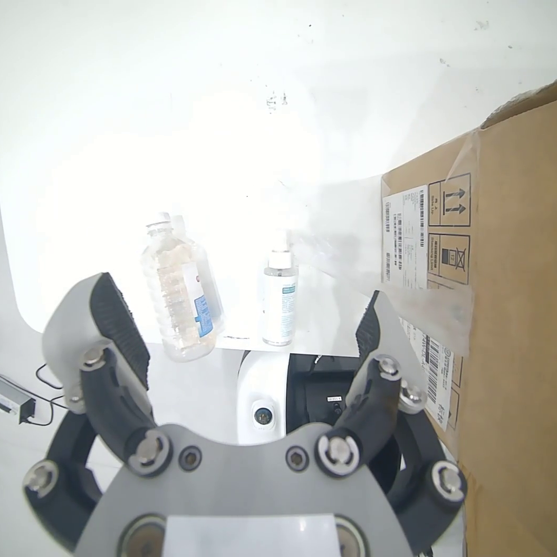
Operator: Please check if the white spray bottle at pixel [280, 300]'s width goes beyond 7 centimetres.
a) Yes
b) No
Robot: b)
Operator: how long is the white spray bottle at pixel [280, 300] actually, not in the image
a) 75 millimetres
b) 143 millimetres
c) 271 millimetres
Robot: b)
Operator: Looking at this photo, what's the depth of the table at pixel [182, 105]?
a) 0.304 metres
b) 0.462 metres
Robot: a)
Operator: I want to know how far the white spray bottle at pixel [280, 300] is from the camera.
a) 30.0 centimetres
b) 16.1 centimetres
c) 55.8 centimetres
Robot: a)
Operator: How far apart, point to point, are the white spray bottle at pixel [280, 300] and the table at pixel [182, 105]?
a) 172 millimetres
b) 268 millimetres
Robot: b)
